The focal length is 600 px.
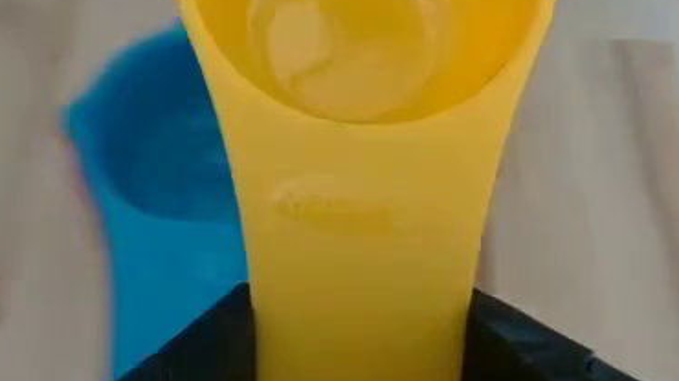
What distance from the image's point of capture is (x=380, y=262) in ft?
0.289

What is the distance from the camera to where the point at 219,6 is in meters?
0.098

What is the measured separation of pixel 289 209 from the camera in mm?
86

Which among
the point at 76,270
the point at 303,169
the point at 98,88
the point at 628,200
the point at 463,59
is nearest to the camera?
the point at 303,169

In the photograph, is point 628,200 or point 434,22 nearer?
point 434,22

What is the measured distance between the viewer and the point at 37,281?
0.215 m

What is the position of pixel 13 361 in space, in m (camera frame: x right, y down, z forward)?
(-0.115, 0.061, 0.202)

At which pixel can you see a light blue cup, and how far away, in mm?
(144, 127), 198 mm

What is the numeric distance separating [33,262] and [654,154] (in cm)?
25.3

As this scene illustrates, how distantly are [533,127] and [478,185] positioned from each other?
181 millimetres

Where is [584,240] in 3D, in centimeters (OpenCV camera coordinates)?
(9.5, 2.0, 23.7)

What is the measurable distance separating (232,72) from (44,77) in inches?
8.08

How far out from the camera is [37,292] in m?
0.213

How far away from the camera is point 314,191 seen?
86 mm

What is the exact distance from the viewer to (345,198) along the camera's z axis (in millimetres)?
86

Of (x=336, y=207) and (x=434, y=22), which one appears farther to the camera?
(x=434, y=22)

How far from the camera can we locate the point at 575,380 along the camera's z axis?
0.070m
